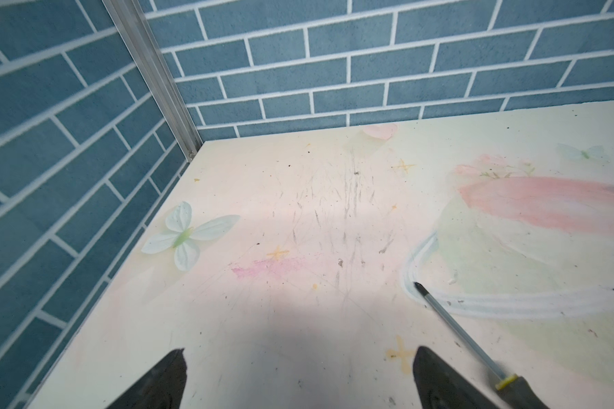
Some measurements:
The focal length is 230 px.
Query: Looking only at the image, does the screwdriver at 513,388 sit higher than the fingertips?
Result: no
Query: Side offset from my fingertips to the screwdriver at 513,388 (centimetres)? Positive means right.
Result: 13
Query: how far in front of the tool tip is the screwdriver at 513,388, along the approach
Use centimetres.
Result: 2
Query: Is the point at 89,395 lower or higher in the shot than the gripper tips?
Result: lower
